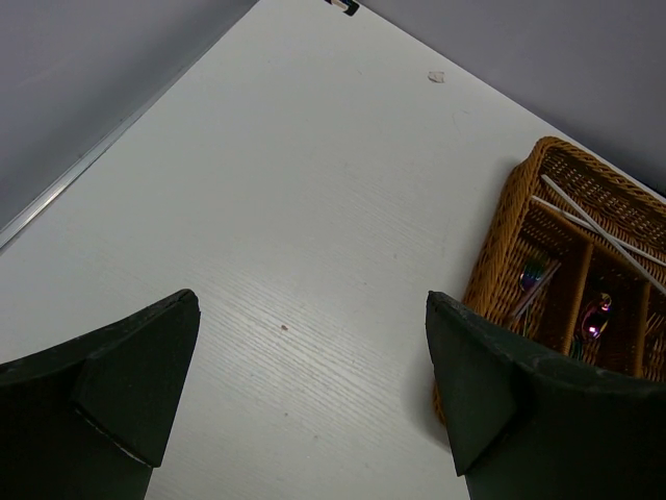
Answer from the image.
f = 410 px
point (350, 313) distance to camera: 42.6 cm.
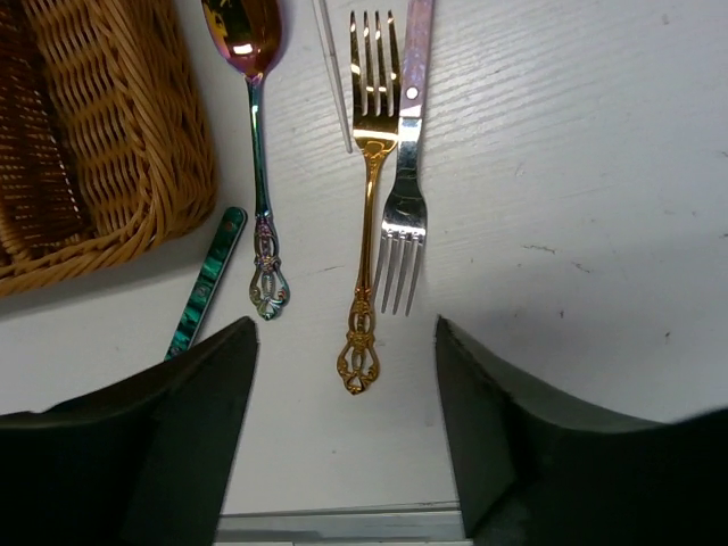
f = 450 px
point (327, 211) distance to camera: 25.7 cm.
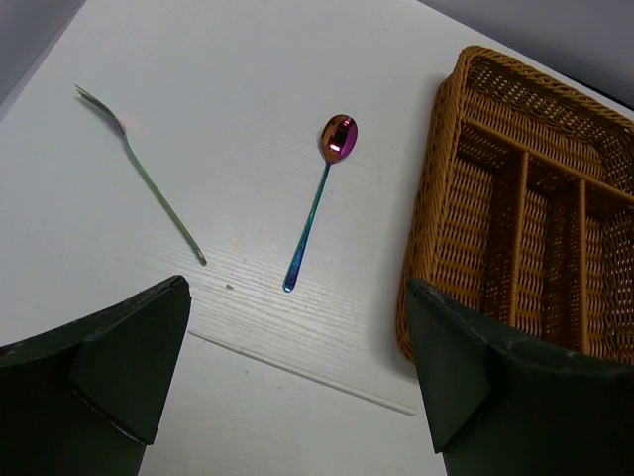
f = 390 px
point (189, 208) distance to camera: 38.6 cm.
